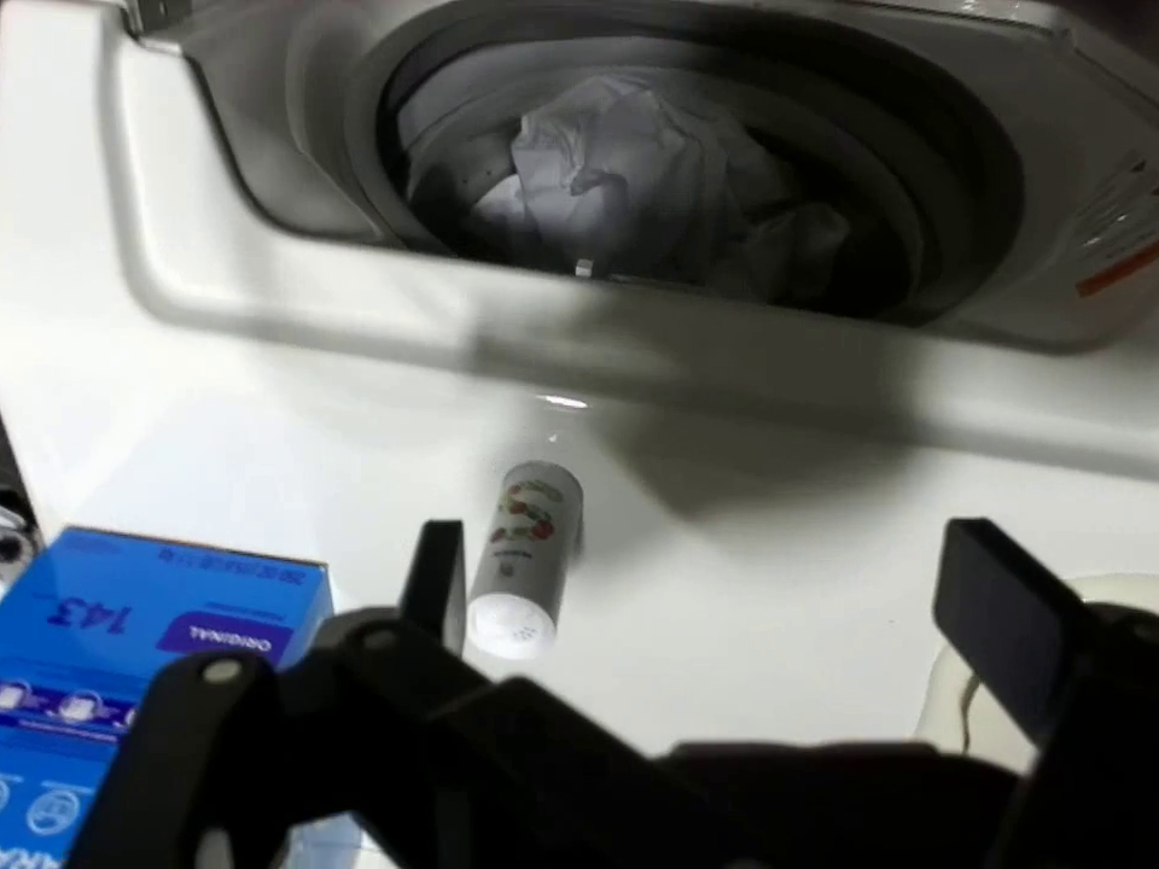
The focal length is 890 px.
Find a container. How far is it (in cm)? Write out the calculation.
Pixel: (525, 548)
Endpoints: (485, 548), (567, 572)
Size in pixels = sqrt((567 - 485)^2 + (572 - 548)^2) = 85 px
True size ≈ 3.8 cm
Distance from the camera = focal length * true size / size in pixels = 890 * 3.8 / 85 = 39.8 cm
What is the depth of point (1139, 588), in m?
0.434
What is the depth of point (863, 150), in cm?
78.0
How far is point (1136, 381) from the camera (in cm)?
40.4
